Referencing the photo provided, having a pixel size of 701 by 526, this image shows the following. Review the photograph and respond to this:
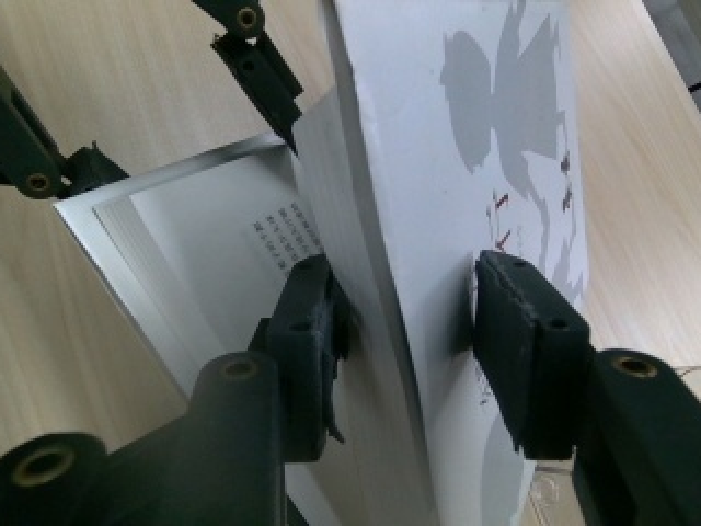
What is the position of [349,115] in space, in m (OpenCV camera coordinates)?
(0.000, -0.023, 0.074)

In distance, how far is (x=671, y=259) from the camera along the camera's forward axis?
348 mm

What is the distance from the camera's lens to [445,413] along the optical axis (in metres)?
0.095

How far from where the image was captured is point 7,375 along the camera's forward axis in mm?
187

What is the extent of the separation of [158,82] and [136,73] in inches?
0.41

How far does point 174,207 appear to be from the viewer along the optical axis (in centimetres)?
13.5

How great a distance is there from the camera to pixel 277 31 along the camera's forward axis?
0.901ft

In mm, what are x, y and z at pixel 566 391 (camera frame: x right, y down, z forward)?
(35, 21, 75)

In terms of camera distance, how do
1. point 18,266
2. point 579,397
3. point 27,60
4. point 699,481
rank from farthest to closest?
point 27,60
point 18,266
point 579,397
point 699,481

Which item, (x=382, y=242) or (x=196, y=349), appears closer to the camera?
(x=382, y=242)

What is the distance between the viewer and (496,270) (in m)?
0.094

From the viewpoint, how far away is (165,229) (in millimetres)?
132

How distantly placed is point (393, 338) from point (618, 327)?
0.284m

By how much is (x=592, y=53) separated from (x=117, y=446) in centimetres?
42.3

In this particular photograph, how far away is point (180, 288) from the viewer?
0.429ft

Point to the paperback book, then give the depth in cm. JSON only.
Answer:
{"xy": [452, 220], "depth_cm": 9.5}

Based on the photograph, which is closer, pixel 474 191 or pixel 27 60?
pixel 474 191

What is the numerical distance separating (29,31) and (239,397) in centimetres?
24.5
